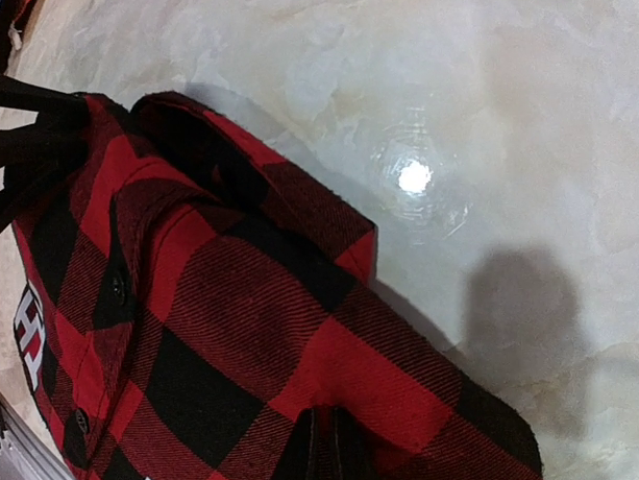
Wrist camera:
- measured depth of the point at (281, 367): 3.5 inches
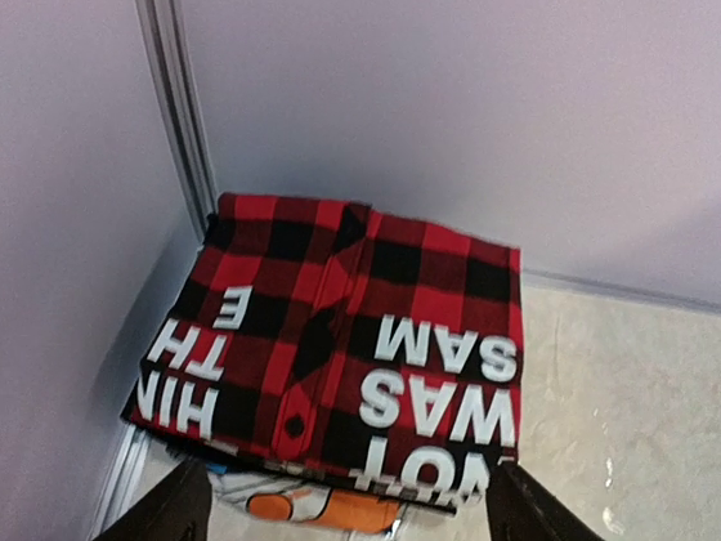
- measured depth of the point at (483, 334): 12.4 inches
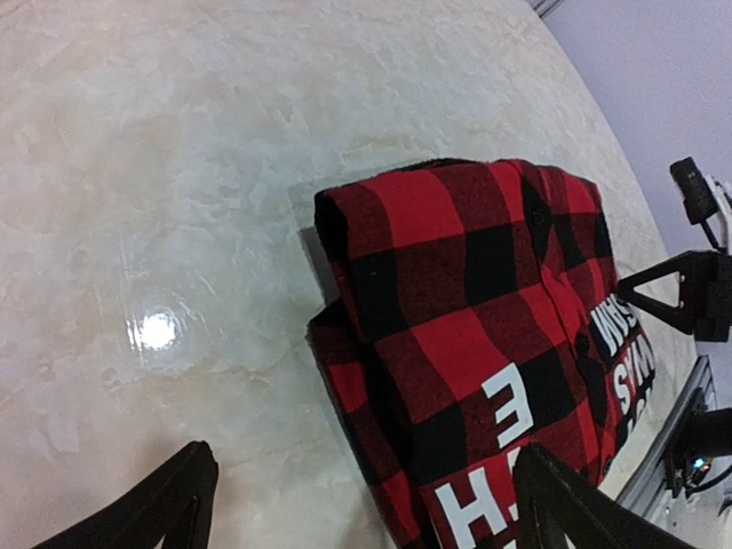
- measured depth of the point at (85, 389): 4.8 inches
